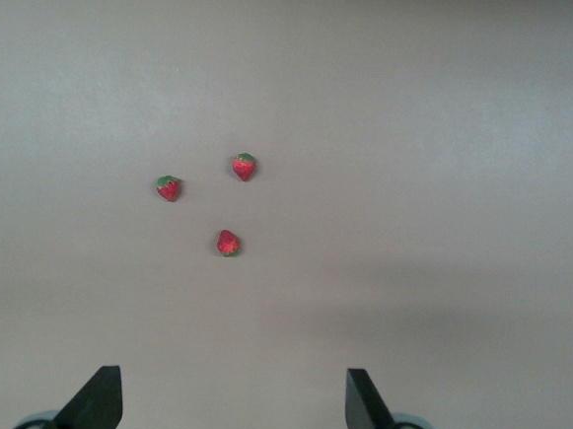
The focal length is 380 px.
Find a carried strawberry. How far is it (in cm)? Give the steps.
Position in the image: (228, 242)
Edge pixels: (228, 231), (228, 255)
Size in the image = 255 - 231 = 24 px
Physical size ≈ 3.6 cm
Distance = focal length × physical size / size in the image = 380 × 3.6 / 24 = 57.0 cm
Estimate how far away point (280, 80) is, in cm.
53.7
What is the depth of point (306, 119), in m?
0.547
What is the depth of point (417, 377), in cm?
61.5
